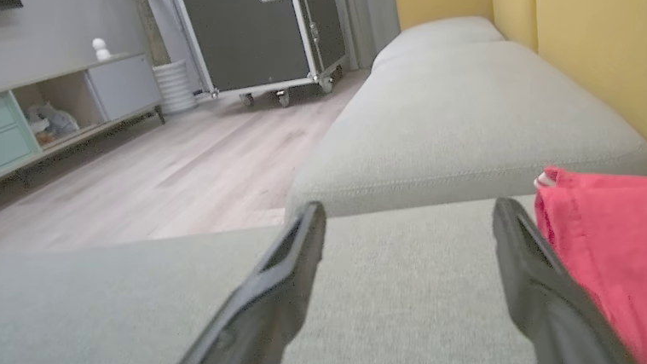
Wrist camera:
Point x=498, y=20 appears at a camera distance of 2.114 m.
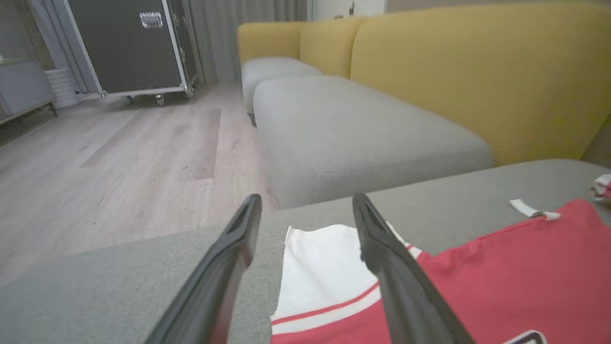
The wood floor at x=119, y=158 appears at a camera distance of 1.293 m.
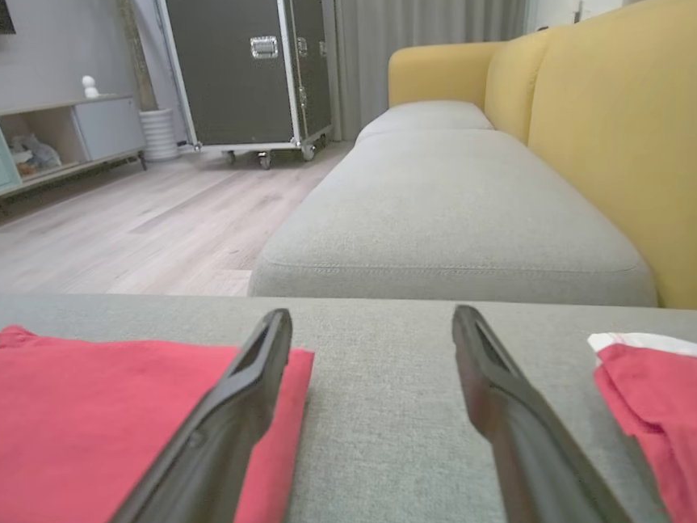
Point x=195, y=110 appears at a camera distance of 2.583 m.
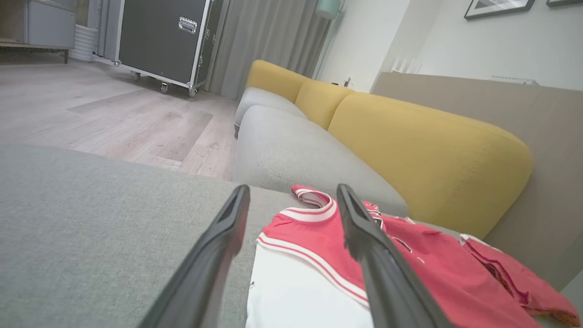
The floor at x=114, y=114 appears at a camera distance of 1.380 m.
